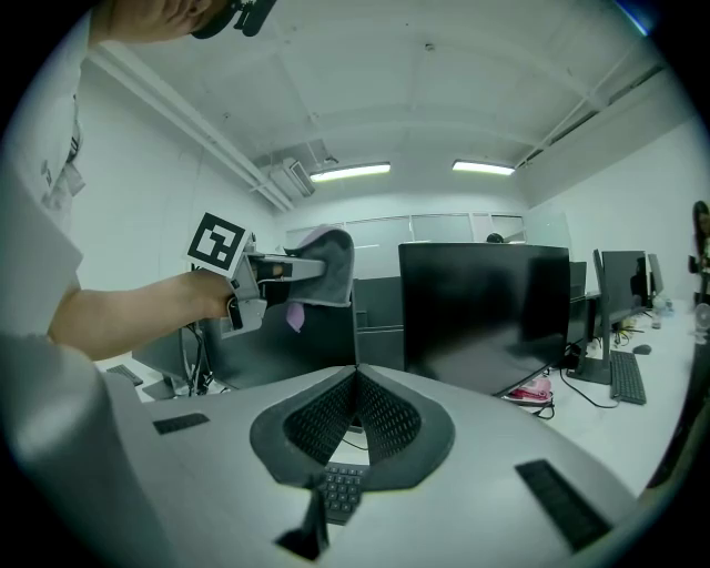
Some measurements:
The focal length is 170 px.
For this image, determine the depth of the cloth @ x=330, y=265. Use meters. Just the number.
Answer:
0.276
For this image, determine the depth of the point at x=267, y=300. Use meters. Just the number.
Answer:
0.250
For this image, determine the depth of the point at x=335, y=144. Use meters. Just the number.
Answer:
2.408
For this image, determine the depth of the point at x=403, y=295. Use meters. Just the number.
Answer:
0.268
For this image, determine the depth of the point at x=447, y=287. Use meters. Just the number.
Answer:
0.270
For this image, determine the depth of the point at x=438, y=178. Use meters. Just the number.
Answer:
2.750
